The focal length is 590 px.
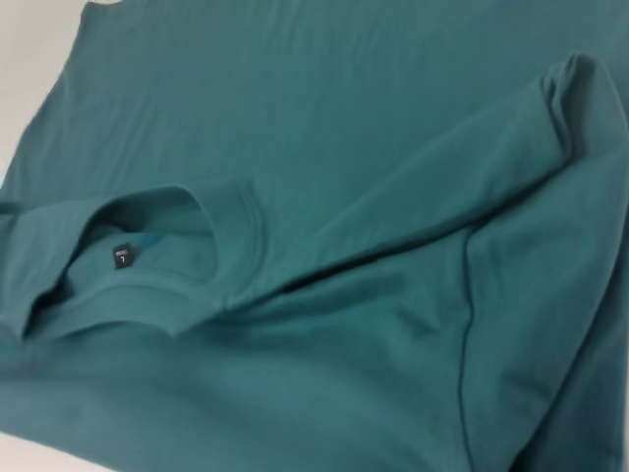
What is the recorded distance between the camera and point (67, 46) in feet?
2.11

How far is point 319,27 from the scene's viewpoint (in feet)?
1.34

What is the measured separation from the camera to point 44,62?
25.98 inches

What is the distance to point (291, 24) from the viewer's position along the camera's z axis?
1.406 ft

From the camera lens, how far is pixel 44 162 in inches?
20.79

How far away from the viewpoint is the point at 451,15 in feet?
1.15

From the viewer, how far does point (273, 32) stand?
437 millimetres

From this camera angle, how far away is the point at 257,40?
0.44 metres

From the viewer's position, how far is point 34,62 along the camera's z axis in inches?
26.70
